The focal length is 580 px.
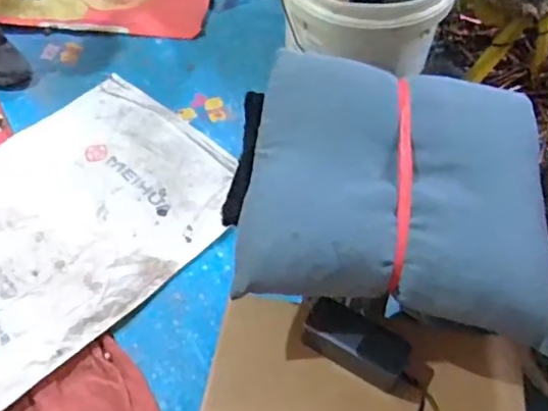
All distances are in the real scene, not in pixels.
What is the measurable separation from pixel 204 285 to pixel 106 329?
17.9cm

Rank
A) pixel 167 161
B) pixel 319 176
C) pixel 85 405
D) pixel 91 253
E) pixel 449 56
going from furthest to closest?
pixel 449 56
pixel 167 161
pixel 91 253
pixel 85 405
pixel 319 176

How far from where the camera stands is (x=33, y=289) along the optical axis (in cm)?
101.0

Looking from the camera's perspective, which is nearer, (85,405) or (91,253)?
(85,405)

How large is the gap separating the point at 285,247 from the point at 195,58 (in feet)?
2.88

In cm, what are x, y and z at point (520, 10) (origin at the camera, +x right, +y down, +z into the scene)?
(45.0, -35.5, 104.5)

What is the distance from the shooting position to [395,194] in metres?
0.68

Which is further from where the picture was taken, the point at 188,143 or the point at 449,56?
the point at 449,56

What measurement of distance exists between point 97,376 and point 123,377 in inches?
1.67

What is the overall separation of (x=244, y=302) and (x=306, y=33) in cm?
49.4

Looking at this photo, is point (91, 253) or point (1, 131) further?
point (1, 131)

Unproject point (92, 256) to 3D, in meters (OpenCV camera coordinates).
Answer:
(-0.329, 0.093, 1.045)

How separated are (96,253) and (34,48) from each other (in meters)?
0.62

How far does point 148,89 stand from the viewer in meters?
1.36

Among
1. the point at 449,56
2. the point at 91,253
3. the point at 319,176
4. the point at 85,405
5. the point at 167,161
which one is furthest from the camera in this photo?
the point at 449,56

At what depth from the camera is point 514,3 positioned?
1.02 m

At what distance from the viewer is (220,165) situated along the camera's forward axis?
118.8cm

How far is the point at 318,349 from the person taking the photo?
0.74 metres

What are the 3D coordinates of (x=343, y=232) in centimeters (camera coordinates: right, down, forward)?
(7.9, 3.0, 65.5)

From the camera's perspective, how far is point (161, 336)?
3.160 ft

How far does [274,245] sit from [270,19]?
0.98 metres

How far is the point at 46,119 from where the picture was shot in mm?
1267

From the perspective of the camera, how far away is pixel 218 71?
1.37m
